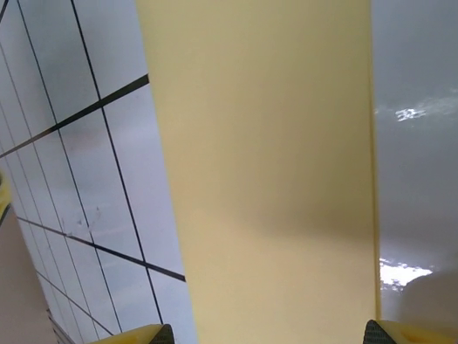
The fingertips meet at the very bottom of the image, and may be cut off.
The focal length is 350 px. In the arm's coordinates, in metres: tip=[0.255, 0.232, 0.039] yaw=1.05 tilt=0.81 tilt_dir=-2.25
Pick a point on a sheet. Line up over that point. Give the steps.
Sheet: pixel (262, 174)
Where the gripper would land: (330, 297)
Gap right in the image ≈ -0.030 m
Gap up in the image ≈ 0.037 m
Image right, in the arm's axes = (cos(yaw), sin(yaw)) = (cos(1.05), sin(1.05)) = (0.498, 0.867)
Image up, in the arm's axes = (-sin(yaw), cos(yaw)) = (-0.867, 0.498)
Move = gap right × image right + gap up × image up = -0.030 × (0.498, 0.867) + 0.037 × (-0.867, 0.498) = (-0.047, -0.008) m
New position = tip + move = (0.255, 0.232) + (-0.047, -0.008) = (0.208, 0.224) m
Distance to move = √((-0.047)² + (-0.008)²) = 0.048 m
Lined up before the move (within 0.02 m)? 0.048 ≥ 0.02, so no
